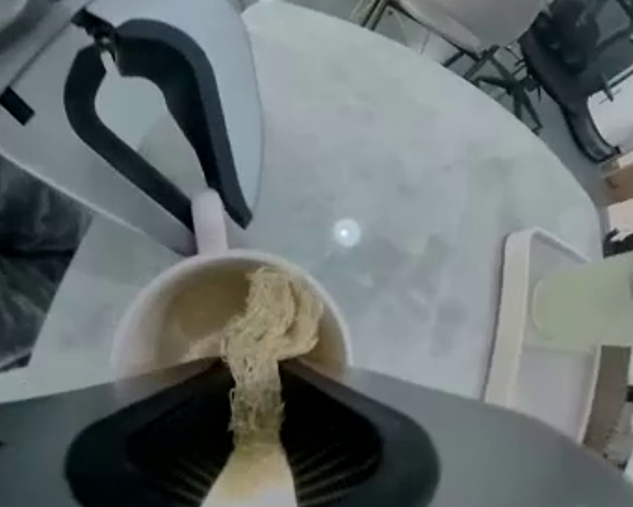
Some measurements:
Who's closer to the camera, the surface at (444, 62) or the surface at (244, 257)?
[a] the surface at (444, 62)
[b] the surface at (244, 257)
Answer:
b
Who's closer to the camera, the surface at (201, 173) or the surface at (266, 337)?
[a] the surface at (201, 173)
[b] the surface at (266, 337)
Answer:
b
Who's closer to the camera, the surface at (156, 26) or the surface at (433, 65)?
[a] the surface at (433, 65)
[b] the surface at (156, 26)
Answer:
b
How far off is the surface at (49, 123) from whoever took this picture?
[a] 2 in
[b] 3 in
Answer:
a
